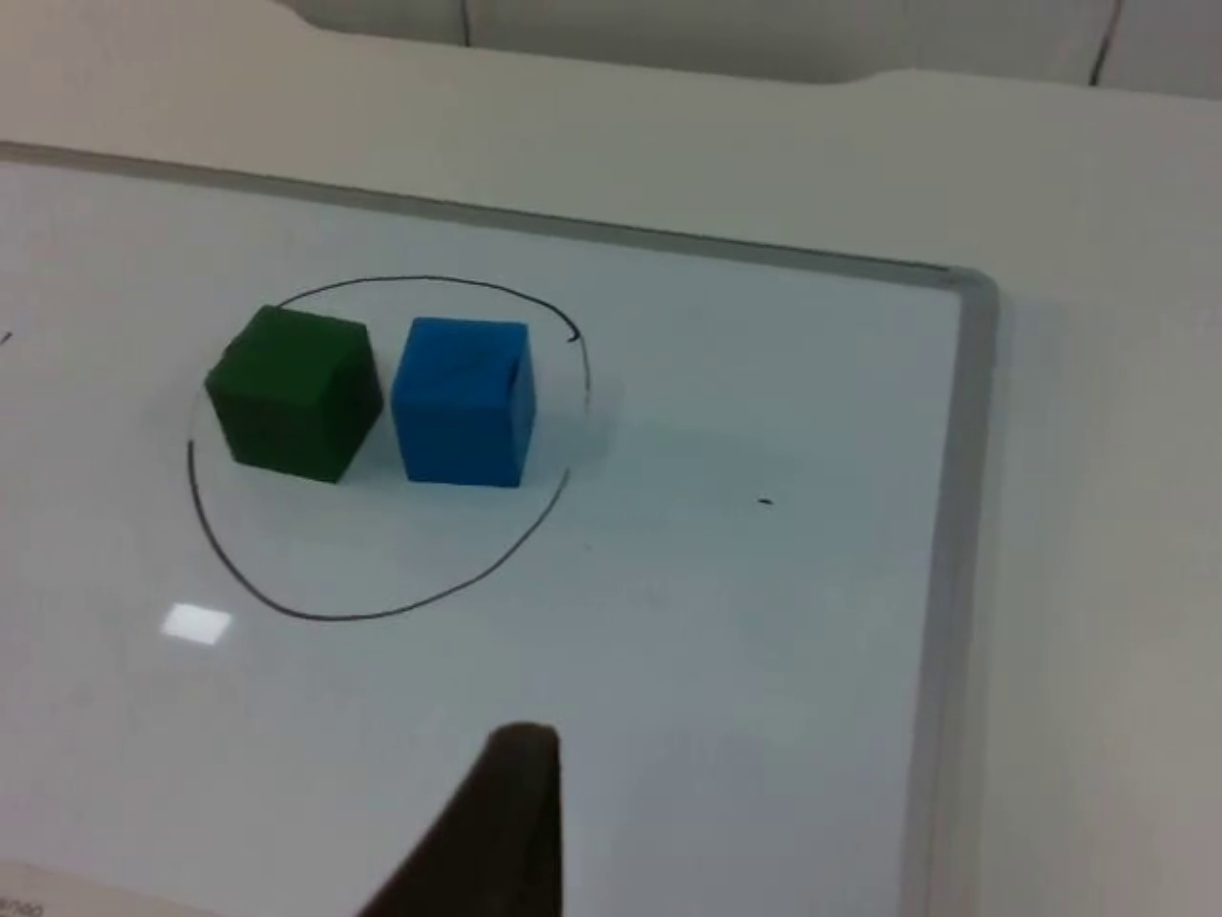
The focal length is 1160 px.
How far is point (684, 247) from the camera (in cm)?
59.4
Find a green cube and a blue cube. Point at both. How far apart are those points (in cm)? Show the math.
Green cube: at (294, 392), depth ≈ 46.0 cm
Blue cube: at (464, 381), depth ≈ 45.9 cm
Gap in the image plane ≈ 6.7 cm
Depth gap = 46.0 - 45.9 = 0.1 cm
Distance = √(gap in the image plane² + depth gap²) = √(6.7² + 0.1²) = 6.7 cm
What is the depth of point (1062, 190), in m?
0.624
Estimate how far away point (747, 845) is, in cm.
38.3
